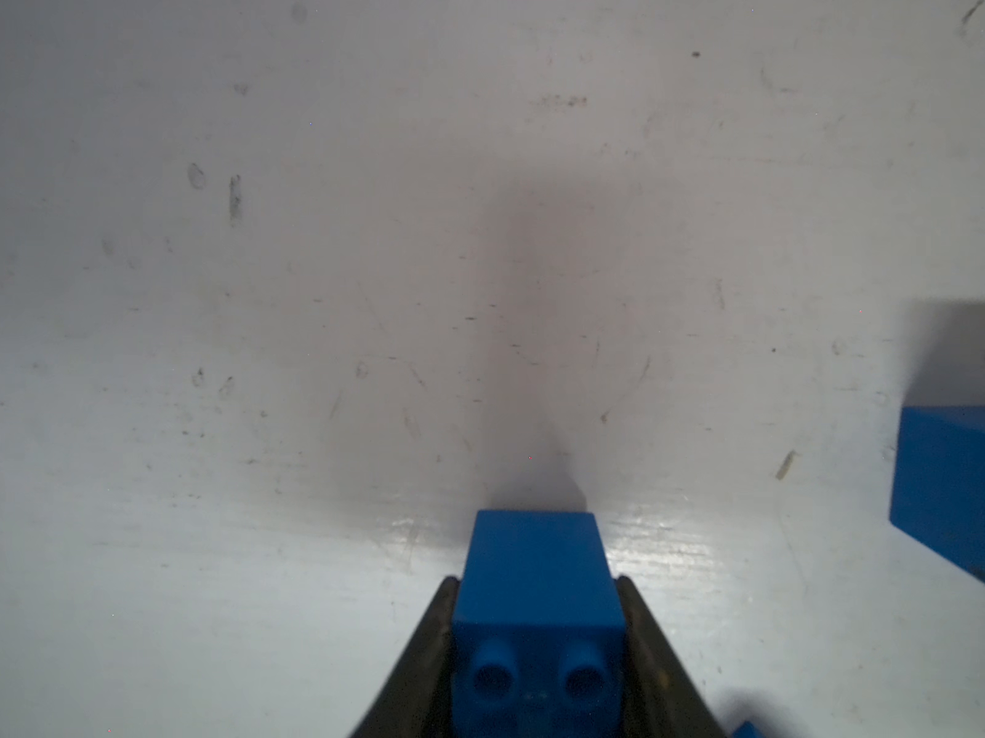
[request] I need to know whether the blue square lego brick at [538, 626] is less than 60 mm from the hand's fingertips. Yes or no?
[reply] Yes.
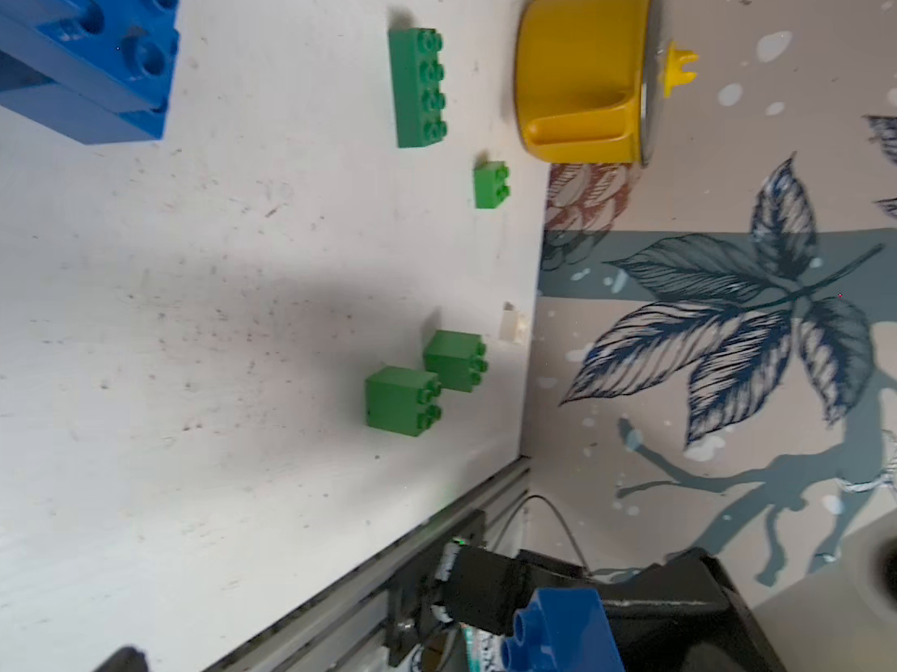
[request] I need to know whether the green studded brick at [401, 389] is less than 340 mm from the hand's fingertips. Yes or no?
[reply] Yes.
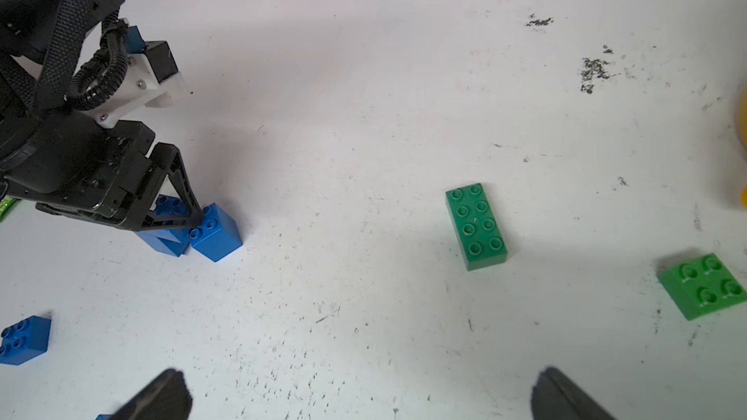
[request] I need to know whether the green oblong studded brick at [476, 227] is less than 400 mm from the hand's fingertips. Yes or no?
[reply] Yes.
